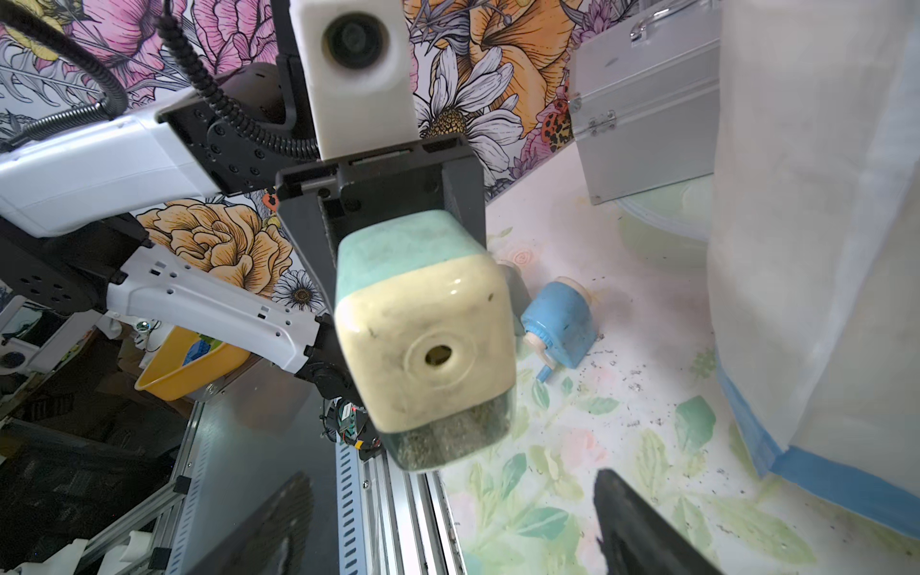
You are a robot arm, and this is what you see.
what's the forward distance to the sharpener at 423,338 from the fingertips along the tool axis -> Along the tool axis, the sharpener at 423,338 sits beyond the tool tip by 1.5 cm.
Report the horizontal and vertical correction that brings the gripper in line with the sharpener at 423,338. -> The end effector points straight at the sharpener at 423,338 after shifting 0.9 cm to the left and 3.8 cm up.
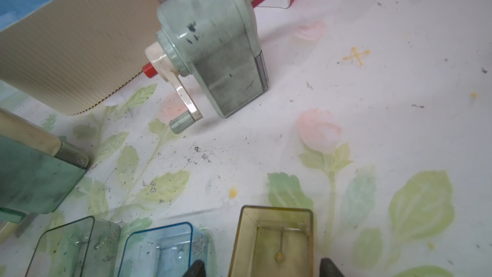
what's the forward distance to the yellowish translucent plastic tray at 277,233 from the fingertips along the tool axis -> Along the tool axis, the yellowish translucent plastic tray at 277,233 sits beyond the tool tip by 3.7 cm.
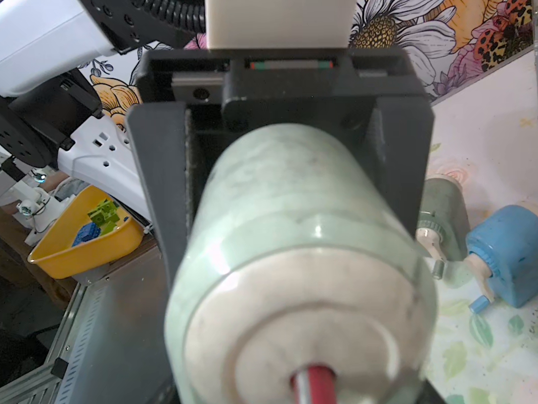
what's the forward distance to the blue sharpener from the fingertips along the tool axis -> Along the tool axis, the blue sharpener sits beyond the tool tip by 19.8 cm.
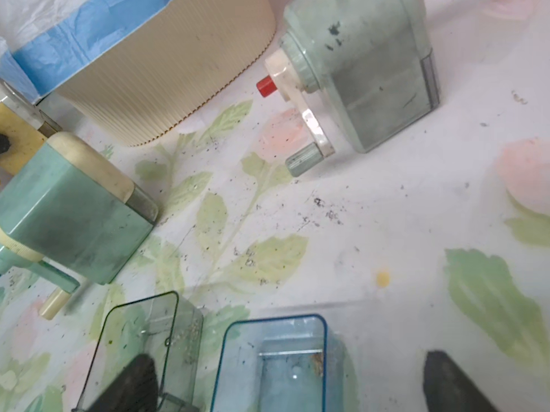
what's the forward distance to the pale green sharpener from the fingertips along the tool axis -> Along the tool axis, the pale green sharpener sits beyond the tool tip by 12.2 cm.
